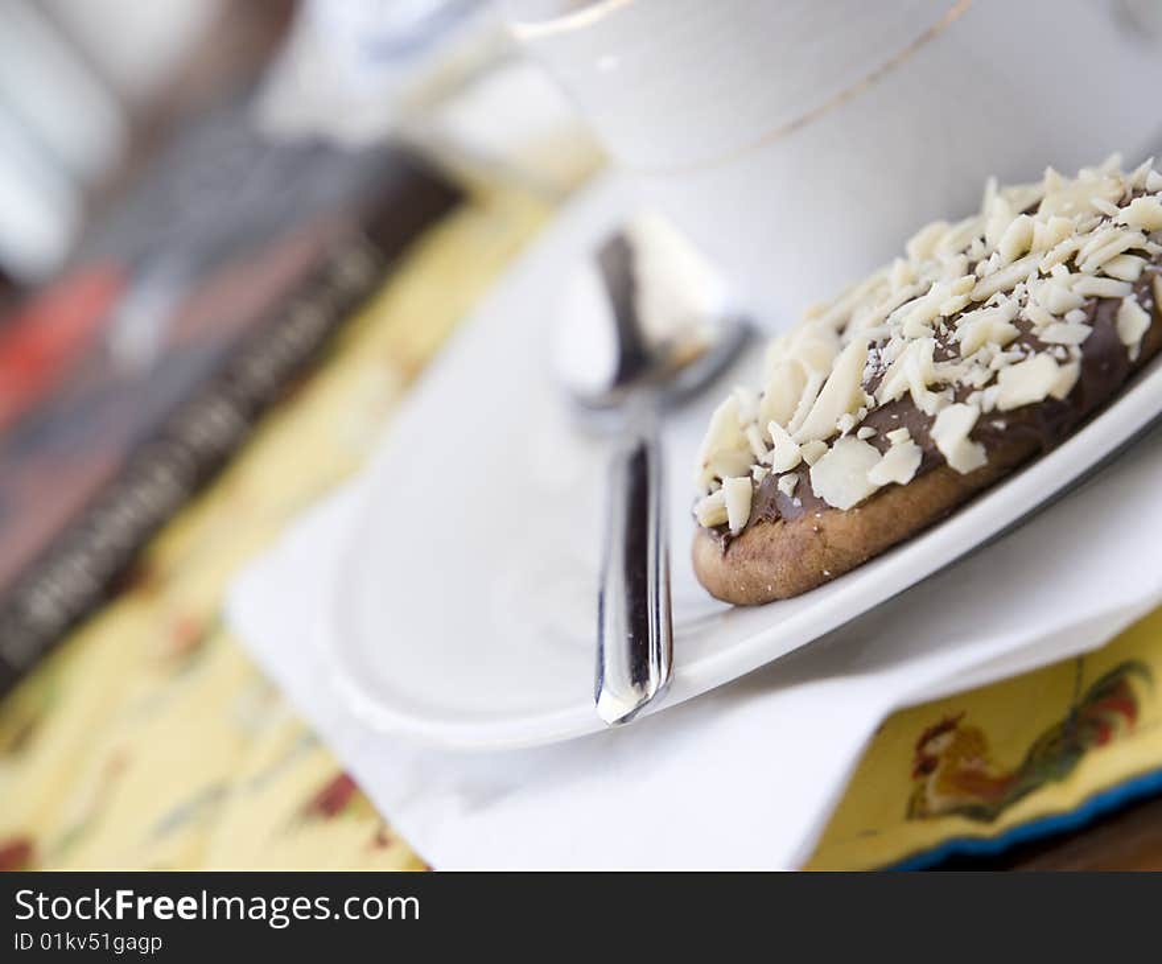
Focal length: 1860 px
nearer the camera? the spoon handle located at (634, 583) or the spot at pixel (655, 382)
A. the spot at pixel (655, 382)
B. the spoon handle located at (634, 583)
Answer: B.
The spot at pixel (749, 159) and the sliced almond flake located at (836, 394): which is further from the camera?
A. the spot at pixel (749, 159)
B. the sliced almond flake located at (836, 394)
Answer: A.
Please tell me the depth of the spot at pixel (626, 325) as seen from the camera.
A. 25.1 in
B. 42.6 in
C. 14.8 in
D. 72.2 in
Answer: C.
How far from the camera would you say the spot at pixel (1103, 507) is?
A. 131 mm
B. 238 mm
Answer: B.
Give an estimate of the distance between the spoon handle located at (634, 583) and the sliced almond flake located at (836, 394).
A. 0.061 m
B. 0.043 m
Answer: B.
